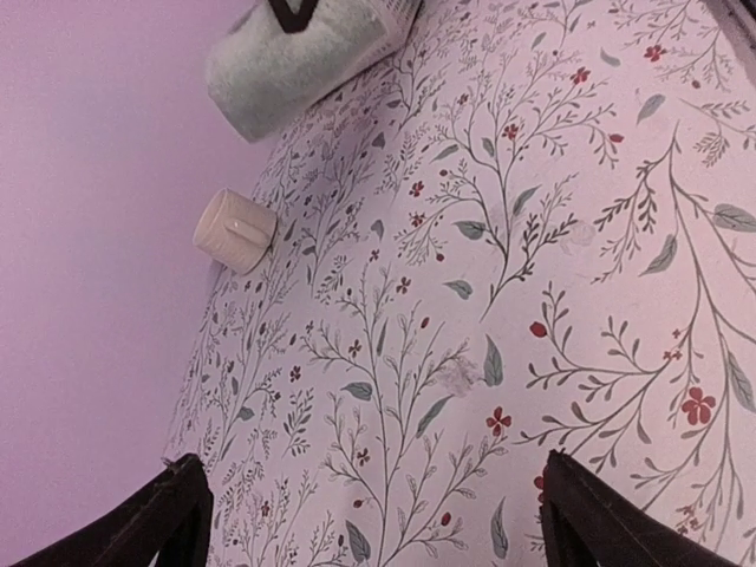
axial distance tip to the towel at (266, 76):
0.210 m
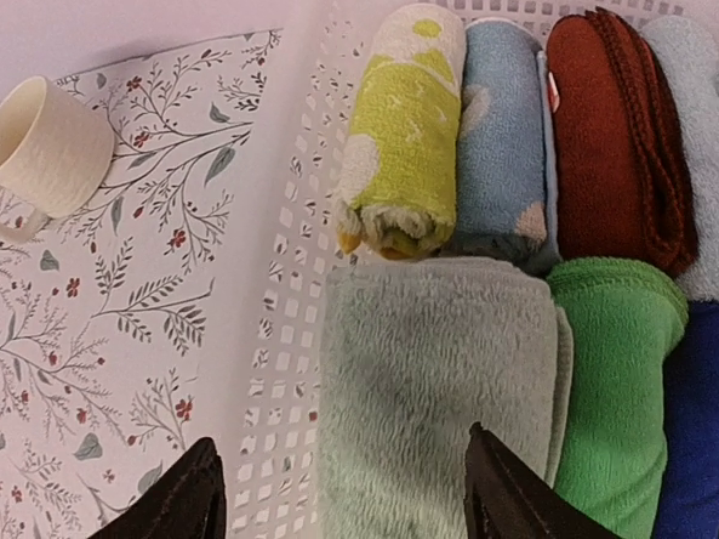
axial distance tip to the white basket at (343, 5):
0.155 m
